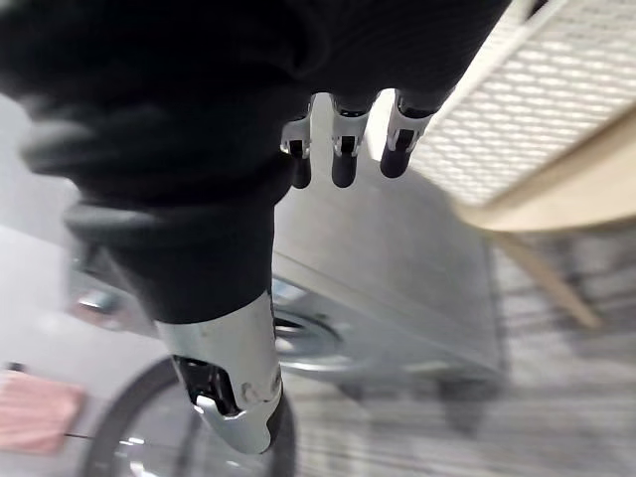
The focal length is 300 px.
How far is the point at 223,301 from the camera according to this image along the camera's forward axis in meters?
0.069

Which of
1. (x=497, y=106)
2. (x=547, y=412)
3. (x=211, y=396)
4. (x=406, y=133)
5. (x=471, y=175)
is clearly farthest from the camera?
(x=547, y=412)

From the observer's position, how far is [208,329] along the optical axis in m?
0.071

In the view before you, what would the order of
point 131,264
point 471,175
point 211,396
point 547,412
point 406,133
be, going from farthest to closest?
1. point 547,412
2. point 471,175
3. point 406,133
4. point 211,396
5. point 131,264

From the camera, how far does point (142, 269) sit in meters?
0.061

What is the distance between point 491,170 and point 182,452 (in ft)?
2.431

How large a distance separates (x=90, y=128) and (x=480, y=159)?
0.350m

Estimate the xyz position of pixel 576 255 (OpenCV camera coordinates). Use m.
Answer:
(0.512, 0.012, 0.573)

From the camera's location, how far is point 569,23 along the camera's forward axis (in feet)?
0.719

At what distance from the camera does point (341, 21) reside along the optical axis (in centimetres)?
4.9

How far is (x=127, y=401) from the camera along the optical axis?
0.602 meters

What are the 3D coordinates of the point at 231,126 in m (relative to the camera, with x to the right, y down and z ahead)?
(-0.013, -0.020, 0.049)

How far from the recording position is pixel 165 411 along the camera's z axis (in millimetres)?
630

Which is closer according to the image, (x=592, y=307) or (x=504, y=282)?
(x=592, y=307)

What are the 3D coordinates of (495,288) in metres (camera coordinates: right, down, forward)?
(0.414, 0.088, 0.671)

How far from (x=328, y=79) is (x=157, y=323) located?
68mm

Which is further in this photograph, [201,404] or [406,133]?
[406,133]

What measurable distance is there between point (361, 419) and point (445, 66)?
36.29 inches

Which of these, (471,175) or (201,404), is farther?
(471,175)

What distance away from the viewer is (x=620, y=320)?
0.489 metres

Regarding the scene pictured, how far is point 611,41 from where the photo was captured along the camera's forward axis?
0.751 feet

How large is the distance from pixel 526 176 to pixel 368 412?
0.723 metres

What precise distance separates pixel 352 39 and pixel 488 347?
2.410 ft
